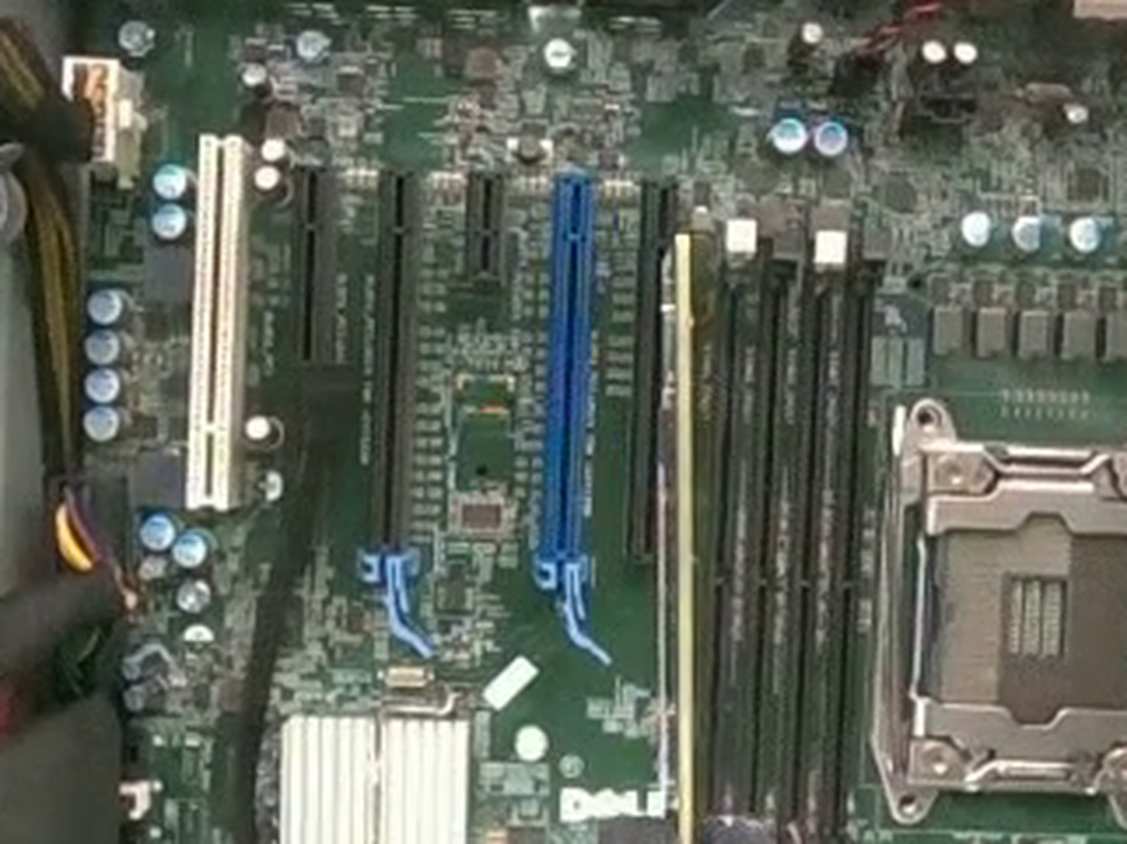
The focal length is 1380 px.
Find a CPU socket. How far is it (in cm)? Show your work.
Pixel: (1034, 565)
Edges: (1027, 790), (1037, 450)
Size in the image = sqrt((1037 - 1027)^2 + (790 - 450)^2) = 340 px
Real size: about 8.2 cm
Distance from the camera = focal length * real size / size in the image = 1380 * 8.2 / 340 = 33.3 cm
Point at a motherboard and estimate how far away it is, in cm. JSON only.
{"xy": [726, 407], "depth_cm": 33.1}
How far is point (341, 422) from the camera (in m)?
0.326
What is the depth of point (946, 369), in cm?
33.4
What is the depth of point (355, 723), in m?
0.328
